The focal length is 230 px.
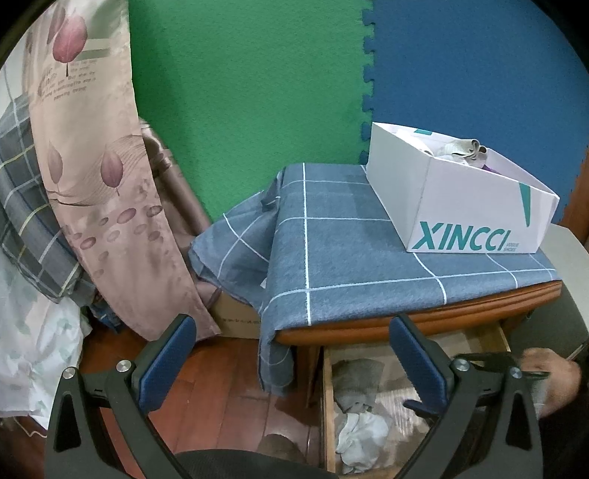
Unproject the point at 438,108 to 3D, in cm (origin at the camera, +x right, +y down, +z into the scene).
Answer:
(36.4, -33.6, 42.8)

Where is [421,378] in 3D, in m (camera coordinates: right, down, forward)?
(0.051, 0.054, 0.068)

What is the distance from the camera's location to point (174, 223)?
1.995 feet

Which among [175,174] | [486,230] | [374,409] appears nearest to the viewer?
[486,230]

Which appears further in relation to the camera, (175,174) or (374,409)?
(175,174)

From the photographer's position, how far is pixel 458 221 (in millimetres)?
219

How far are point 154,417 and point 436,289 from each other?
2.561 feet

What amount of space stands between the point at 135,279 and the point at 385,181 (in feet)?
1.90

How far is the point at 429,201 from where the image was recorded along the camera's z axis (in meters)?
0.21

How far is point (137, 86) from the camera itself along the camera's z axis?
0.44 metres

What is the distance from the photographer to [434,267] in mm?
218

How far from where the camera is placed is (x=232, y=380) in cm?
56.4

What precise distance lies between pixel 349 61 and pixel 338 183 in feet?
1.04

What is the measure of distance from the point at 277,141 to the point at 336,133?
0.15 metres

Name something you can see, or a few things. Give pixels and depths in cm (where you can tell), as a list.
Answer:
- wooden drawer (328, 406): 24.5 cm
- checked pillow (29, 219)
- white XINCCI shoebox (461, 204): 20.6 cm

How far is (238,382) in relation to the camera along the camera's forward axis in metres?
0.56

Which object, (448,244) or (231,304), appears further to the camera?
(231,304)

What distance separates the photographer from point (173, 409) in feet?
1.54
